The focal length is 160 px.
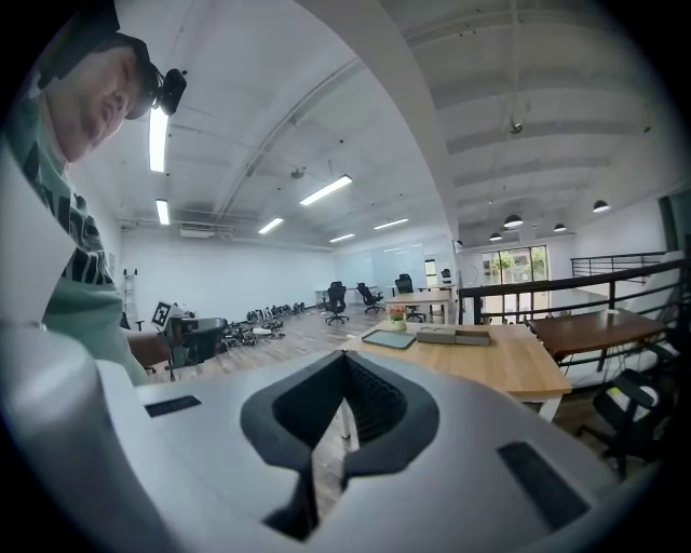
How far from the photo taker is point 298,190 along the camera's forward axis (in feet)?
13.14

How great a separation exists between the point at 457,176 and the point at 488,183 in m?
1.06

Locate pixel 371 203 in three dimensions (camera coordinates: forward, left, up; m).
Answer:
(5.358, -0.858, 2.406)

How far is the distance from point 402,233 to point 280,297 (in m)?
5.24

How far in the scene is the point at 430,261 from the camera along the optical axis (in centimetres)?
803.3

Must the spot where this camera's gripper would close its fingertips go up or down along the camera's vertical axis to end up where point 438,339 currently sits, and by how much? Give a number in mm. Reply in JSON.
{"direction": "down", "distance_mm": 358}

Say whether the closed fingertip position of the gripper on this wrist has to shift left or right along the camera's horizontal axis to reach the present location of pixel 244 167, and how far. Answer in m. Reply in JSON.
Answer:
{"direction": "left", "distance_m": 1.945}

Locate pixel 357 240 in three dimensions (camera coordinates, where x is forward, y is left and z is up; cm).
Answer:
(689.1, -46.2, 140.6)

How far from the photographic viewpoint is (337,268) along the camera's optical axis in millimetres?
7310

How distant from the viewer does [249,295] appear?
5035mm

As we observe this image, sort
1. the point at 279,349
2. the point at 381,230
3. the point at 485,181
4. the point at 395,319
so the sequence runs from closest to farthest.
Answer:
the point at 395,319 → the point at 279,349 → the point at 485,181 → the point at 381,230

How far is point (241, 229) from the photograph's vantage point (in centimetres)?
482.3

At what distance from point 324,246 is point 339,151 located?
4681 millimetres

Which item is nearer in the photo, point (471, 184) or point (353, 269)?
point (471, 184)

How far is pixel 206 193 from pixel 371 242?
224.31 inches

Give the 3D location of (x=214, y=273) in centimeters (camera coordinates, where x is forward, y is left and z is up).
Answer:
(426.2, 413.2, -2.3)

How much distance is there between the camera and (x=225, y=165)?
90.73 inches

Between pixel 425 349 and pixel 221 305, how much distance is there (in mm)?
5578

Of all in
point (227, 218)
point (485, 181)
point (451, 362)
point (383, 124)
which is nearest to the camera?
point (451, 362)

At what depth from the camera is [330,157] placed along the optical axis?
9.493ft

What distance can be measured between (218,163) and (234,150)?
490 mm

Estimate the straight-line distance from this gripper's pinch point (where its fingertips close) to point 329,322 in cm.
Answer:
448.0

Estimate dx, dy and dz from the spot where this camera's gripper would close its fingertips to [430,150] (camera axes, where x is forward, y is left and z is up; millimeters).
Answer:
(935, -672, 1033)

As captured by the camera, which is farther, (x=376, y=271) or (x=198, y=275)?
(x=376, y=271)

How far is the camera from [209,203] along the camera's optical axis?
10.880 ft

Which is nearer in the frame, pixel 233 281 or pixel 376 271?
pixel 233 281

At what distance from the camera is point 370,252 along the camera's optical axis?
658.6 centimetres
